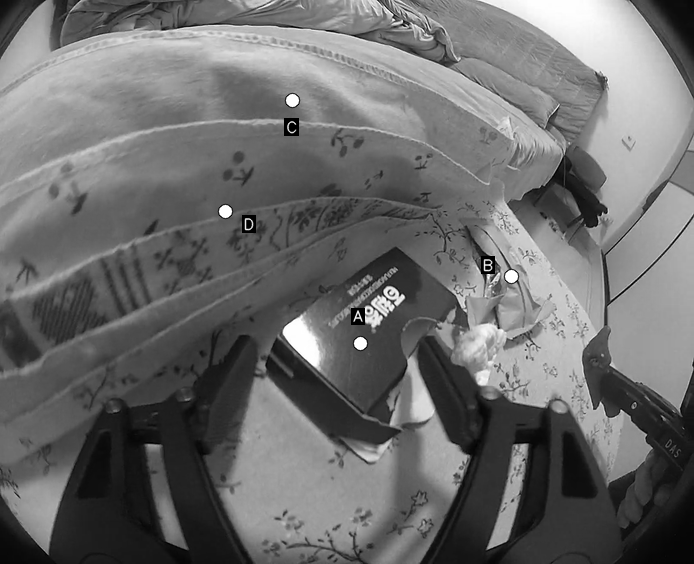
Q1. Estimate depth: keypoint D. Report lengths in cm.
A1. 7.9

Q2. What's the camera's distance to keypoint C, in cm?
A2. 7.6

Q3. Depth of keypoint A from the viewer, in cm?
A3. 10.8

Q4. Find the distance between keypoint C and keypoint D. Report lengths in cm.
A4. 4.4

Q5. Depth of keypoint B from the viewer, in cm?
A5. 18.2

